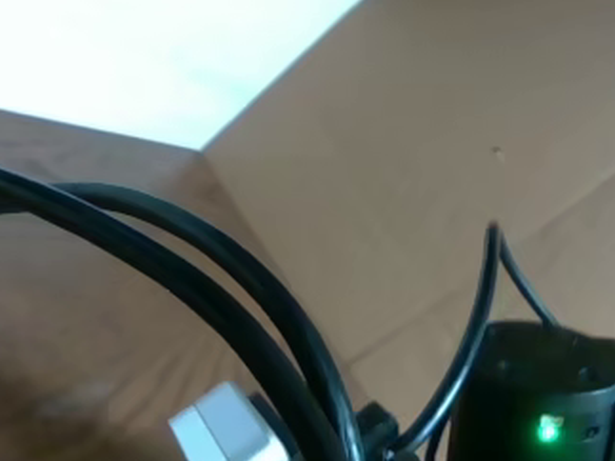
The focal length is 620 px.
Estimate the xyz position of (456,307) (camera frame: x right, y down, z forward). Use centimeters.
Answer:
(21.1, 10.9, 85.9)

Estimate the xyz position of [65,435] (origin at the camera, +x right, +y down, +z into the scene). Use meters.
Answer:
(-0.172, 0.147, 0.448)

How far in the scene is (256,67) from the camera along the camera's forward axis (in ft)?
2.928

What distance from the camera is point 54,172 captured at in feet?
2.153

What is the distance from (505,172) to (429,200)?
111mm

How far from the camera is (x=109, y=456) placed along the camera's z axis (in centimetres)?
46.8

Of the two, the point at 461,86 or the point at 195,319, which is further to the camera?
the point at 461,86

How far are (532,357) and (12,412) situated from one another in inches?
14.26

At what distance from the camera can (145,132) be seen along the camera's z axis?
86.6 centimetres

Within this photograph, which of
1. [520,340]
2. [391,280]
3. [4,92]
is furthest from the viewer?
[391,280]

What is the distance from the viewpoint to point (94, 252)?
2.050 ft

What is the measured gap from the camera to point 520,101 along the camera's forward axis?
2.666 feet

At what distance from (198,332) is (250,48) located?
1.278 ft

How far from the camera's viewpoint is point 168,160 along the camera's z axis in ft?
2.947

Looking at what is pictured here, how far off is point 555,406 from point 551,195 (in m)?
0.670

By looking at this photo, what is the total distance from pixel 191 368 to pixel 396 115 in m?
0.462

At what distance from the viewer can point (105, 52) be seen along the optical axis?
2.225 ft

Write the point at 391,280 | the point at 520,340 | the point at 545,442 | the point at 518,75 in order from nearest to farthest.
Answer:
the point at 545,442, the point at 520,340, the point at 518,75, the point at 391,280

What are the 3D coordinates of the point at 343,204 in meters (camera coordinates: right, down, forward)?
(0.055, -0.037, 0.914)

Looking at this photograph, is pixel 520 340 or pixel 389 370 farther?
pixel 389 370

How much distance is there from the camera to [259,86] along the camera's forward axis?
3.095 ft

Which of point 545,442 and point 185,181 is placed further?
point 185,181

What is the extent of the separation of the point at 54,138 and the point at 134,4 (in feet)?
0.564
